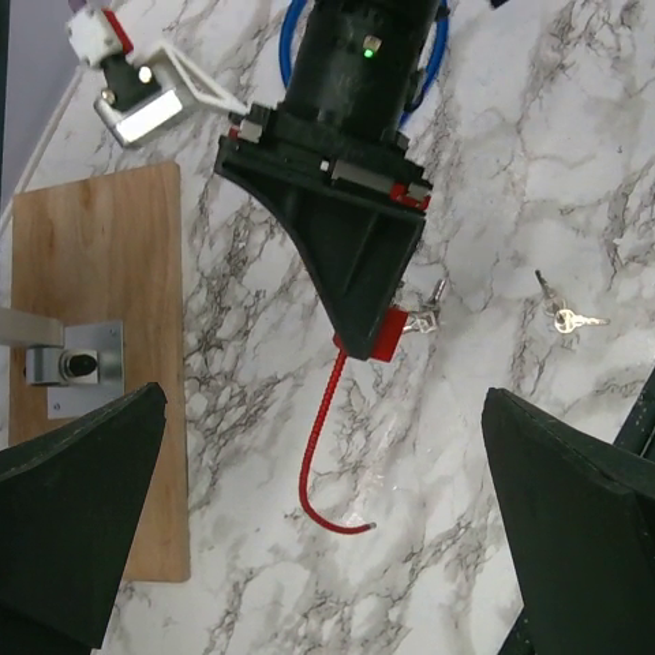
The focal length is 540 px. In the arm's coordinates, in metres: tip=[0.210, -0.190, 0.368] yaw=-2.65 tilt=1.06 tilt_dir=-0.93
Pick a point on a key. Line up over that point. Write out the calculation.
Key: at (566, 321)
Going straight down, the gripper lands at: (441, 416)
Gap right in the image ≈ 0.112 m
Gap up in the image ≈ 0.081 m
Image right, in the arm's axes = (cos(yaw), sin(yaw)) = (cos(-2.65), sin(-2.65)) = (-0.882, -0.472)
Image up, in the arm's axes = (-sin(yaw), cos(yaw)) = (0.472, -0.882)
Move = gap right · image right + gap up · image up = 0.112 · (-0.882, -0.472) + 0.081 · (0.472, -0.882) = (-0.061, -0.124) m
New position = tip + move = (0.210, -0.190) + (-0.061, -0.124) = (0.149, -0.314) m
Length of the move = √((-0.061)² + (-0.124)²) = 0.138 m
Lined up before moving (within 0.02 m)? 0.138 ≥ 0.02, so no
